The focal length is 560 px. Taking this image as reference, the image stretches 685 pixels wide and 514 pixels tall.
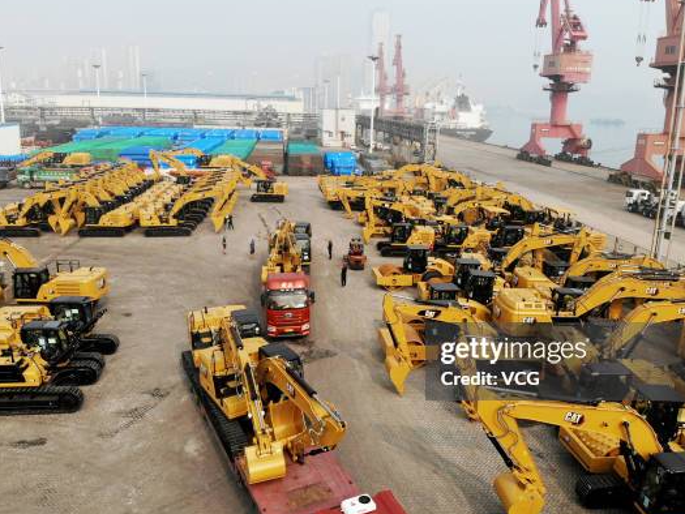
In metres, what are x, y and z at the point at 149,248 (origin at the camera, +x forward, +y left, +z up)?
(35.29, 12.15, 0.53)

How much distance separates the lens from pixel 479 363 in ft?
60.6

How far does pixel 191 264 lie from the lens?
31.9 meters

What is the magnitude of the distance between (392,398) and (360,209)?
30.8m

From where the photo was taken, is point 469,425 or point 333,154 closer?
point 469,425

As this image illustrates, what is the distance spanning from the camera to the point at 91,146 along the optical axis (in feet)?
251

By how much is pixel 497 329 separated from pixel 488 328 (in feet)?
1.49

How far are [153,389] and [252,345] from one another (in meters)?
4.30

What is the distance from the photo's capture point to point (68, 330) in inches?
713

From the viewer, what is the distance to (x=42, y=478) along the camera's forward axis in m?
13.8

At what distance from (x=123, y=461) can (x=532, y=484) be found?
1008 cm

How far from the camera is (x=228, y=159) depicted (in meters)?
57.7

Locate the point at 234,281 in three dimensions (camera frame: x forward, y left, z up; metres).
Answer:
(29.00, 5.62, -1.25)

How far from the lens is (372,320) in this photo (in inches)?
942

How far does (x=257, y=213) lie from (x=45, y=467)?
33922 millimetres

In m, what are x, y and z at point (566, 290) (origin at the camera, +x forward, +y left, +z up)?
(21.29, -8.66, -1.28)

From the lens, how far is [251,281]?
2909 cm

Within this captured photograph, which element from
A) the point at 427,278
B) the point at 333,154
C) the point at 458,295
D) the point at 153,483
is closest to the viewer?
the point at 153,483

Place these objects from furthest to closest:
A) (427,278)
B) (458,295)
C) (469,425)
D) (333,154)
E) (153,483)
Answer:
(333,154)
(427,278)
(458,295)
(469,425)
(153,483)

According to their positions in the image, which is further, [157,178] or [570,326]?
[157,178]

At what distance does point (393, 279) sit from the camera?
90.9 ft

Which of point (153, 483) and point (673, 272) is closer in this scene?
point (153, 483)

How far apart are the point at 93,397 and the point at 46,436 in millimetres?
2130
